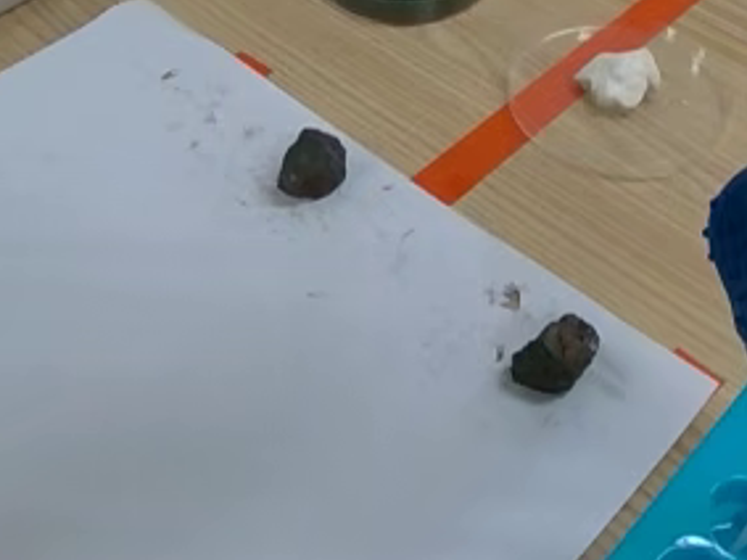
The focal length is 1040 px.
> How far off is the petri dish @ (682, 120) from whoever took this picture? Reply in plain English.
Depth: 42.5 cm.
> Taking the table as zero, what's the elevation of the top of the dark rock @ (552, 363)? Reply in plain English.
It reaches 2.0 cm.
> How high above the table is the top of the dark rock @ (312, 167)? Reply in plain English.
Its top is 1.8 cm up.
